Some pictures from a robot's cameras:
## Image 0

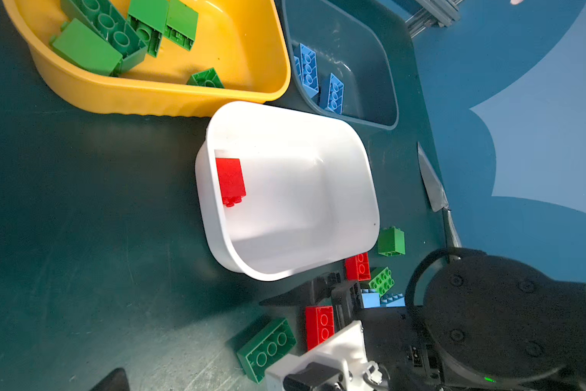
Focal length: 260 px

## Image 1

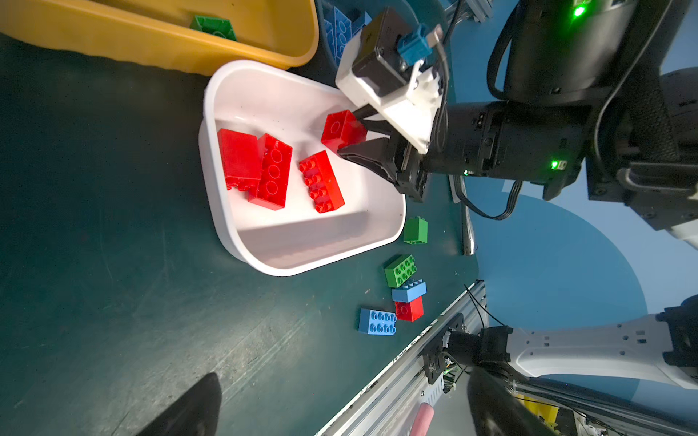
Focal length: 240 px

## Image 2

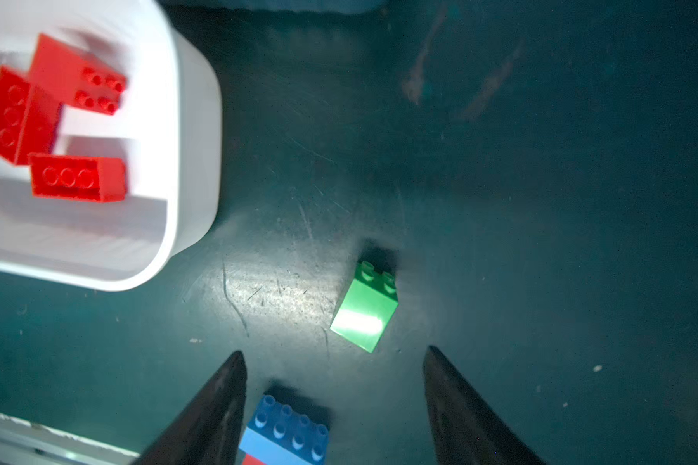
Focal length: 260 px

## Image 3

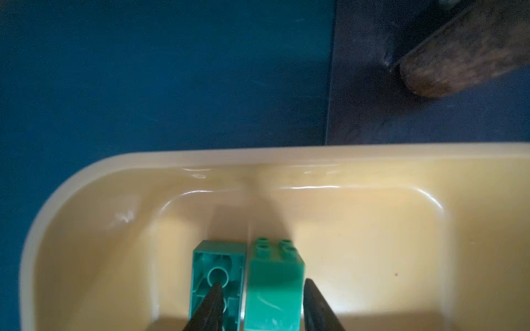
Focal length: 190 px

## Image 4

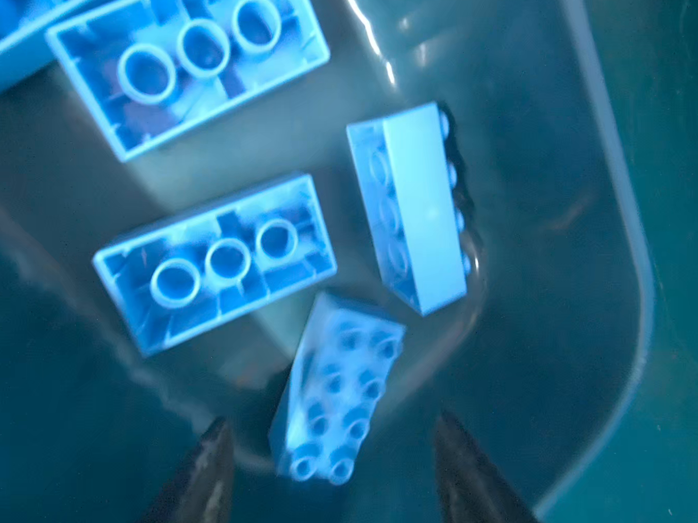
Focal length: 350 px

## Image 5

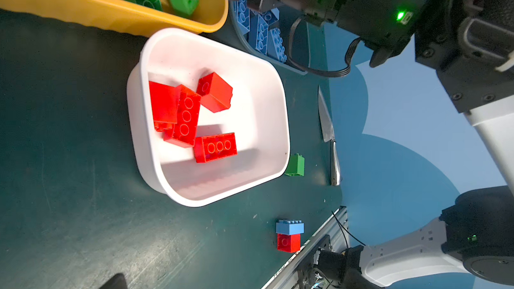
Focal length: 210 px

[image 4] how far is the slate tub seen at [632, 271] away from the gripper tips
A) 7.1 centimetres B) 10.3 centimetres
B) 10.3 centimetres
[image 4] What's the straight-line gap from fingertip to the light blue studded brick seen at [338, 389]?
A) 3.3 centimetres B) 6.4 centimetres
A) 3.3 centimetres
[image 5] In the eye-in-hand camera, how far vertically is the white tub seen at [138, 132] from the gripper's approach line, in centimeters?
up: 1.6 centimetres
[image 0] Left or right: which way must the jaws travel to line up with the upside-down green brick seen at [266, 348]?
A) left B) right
B) right
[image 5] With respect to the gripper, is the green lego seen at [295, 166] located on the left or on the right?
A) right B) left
A) right
